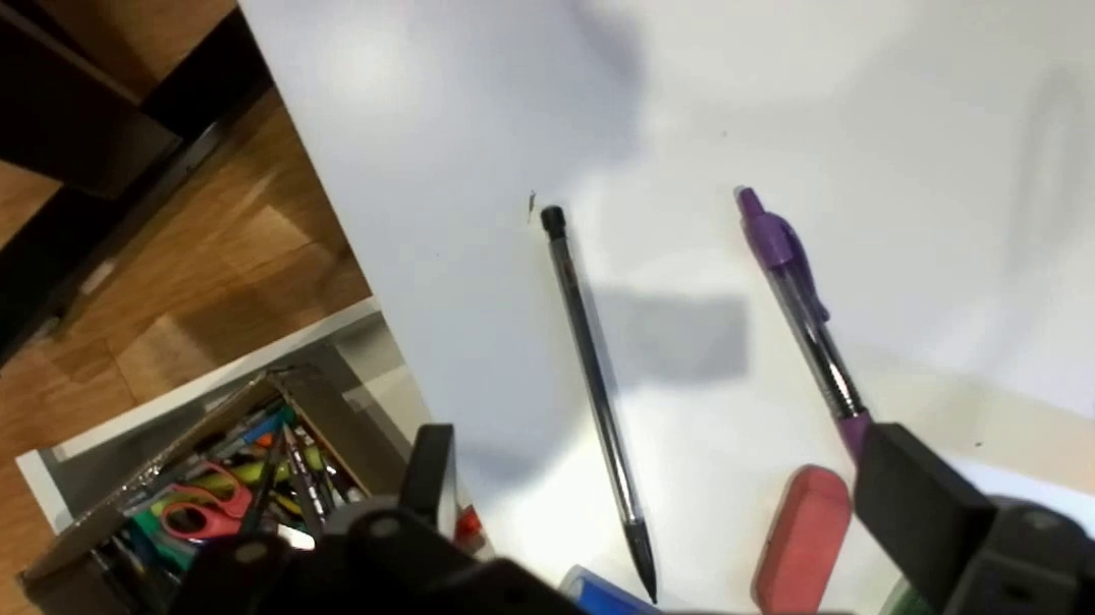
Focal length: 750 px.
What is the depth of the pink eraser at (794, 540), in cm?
26.8
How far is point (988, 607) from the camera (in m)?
0.09
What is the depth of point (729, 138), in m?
0.27
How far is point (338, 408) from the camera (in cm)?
50.1
